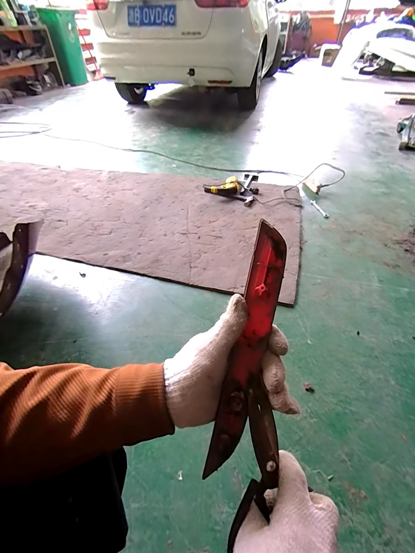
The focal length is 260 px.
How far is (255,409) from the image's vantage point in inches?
11.41

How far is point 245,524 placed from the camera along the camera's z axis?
25.8cm

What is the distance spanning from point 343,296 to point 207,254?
60.8cm

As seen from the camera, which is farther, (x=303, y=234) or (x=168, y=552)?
(x=303, y=234)

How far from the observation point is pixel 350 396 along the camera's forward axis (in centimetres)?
76.3

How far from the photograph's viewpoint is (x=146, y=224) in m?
1.435

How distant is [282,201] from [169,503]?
1.465m

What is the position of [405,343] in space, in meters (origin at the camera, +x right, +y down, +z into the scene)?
(0.680, 0.230, 0.880)

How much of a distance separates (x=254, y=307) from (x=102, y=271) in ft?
3.367

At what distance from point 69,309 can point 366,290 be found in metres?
1.207

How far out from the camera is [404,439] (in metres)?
0.681

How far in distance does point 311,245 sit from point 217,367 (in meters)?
1.167

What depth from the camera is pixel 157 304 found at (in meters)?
1.022

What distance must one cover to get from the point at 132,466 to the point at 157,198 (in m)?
1.397

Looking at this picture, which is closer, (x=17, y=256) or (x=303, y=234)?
(x=17, y=256)

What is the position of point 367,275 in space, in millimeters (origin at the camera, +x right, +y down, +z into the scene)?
(699, -6, 1115)

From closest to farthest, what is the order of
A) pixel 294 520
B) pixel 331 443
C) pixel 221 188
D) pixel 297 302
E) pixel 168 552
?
pixel 294 520, pixel 168 552, pixel 331 443, pixel 297 302, pixel 221 188

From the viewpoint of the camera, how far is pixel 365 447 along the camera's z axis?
669 mm

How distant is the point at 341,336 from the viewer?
2.951 feet

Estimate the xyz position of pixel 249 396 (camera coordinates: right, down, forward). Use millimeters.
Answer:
(47, 136, 290)

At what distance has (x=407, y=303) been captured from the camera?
1.001 m

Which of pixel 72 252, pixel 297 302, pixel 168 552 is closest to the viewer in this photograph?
pixel 168 552
